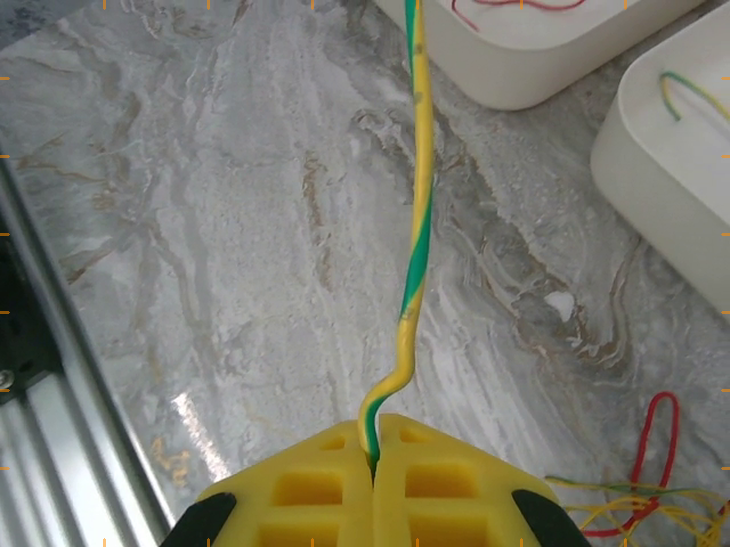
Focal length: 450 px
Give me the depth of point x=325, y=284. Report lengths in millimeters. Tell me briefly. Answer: 328mm from the camera.
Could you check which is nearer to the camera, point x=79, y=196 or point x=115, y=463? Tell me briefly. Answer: Point x=115, y=463.
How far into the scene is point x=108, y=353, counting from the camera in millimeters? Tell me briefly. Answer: It's roughly 324mm from the lens.
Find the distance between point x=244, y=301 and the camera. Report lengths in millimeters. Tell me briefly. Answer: Its depth is about 329mm.
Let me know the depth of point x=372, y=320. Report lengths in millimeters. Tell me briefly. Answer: It's roughly 315mm from the lens.
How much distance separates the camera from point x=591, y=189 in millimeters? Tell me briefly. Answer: The camera is 336mm from point x=591, y=189.
